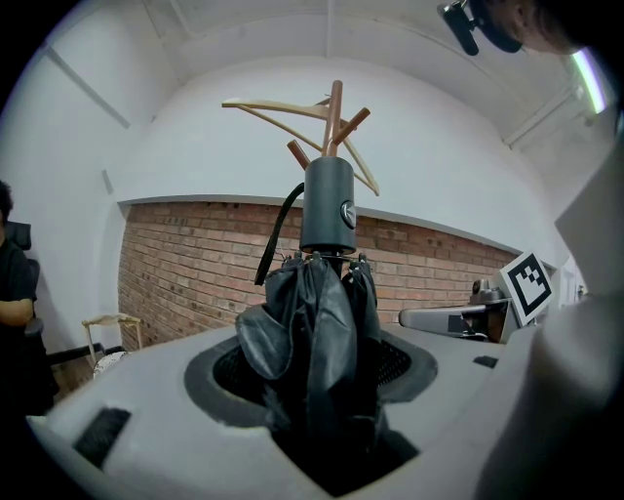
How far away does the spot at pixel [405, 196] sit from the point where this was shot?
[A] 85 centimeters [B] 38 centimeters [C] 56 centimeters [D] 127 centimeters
[C] 56 centimeters
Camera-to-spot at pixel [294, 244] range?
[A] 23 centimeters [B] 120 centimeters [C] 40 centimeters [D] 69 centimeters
[D] 69 centimeters
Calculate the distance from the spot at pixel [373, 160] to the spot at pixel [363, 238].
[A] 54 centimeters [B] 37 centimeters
[B] 37 centimeters
